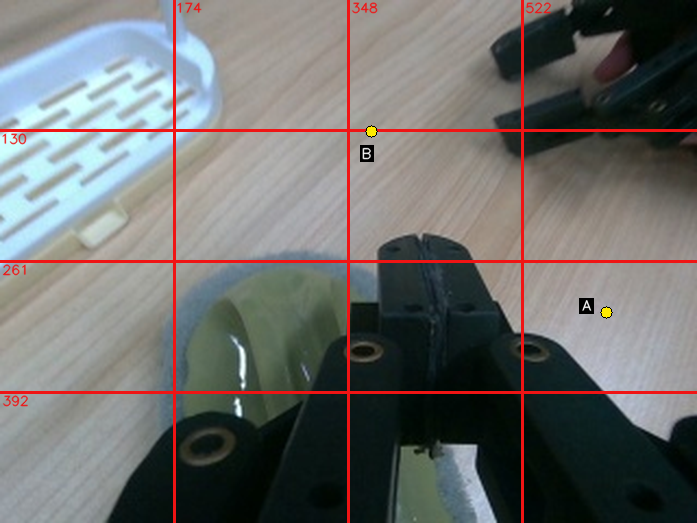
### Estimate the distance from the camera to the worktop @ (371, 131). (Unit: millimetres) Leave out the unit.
228

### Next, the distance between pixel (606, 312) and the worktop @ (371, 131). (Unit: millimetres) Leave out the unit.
133

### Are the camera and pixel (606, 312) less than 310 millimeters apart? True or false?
True.

